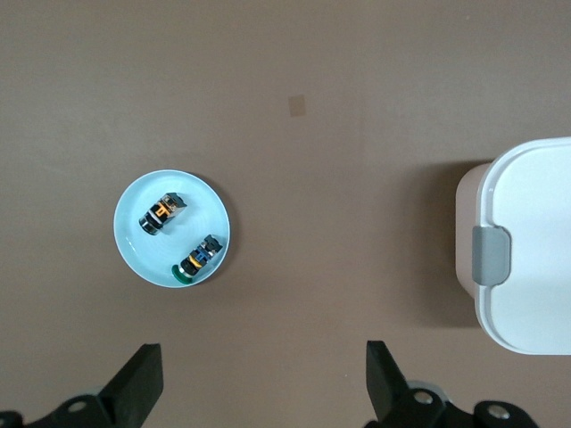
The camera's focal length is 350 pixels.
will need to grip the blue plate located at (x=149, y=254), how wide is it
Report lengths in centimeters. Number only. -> 18.2
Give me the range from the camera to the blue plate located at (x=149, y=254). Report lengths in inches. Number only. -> 22.0
